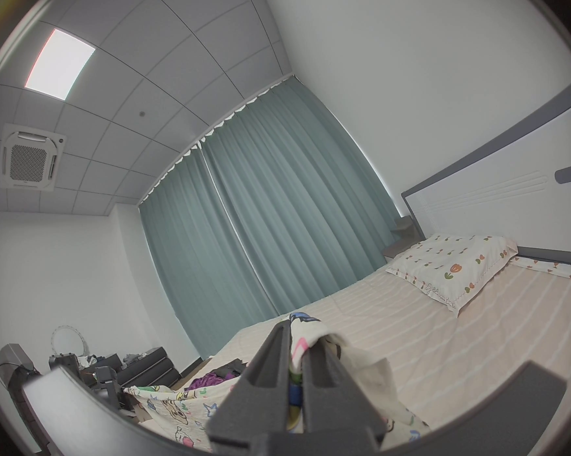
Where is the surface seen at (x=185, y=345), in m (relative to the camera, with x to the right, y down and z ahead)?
(-1.553, 1.782, 2.019)

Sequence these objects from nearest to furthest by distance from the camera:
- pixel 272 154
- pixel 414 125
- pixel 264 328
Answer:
pixel 414 125, pixel 264 328, pixel 272 154

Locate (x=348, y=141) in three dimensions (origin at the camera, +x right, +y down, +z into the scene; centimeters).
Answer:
(66.1, -92.9, 162.3)

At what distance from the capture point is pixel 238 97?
6.062 ft

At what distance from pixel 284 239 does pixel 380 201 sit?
3.541 ft

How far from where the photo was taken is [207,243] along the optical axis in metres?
2.042

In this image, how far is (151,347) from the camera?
1773 millimetres

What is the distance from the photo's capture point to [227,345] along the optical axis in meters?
1.271

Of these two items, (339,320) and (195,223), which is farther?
(195,223)

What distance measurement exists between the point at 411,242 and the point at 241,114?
249.3 centimetres

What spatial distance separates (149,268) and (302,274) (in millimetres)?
2408

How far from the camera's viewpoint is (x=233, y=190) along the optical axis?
196.2cm

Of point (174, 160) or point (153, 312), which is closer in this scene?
point (153, 312)

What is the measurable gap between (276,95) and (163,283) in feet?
10.441

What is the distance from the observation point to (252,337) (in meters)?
1.223

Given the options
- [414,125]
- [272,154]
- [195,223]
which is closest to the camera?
[414,125]

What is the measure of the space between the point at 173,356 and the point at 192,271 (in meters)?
1.314

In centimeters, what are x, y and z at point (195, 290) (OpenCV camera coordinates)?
(-125.4, 85.9, 209.5)

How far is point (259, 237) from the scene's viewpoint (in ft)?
6.095

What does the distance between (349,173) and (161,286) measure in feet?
10.159

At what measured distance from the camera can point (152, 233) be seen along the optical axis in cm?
236.4

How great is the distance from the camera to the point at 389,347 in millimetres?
449
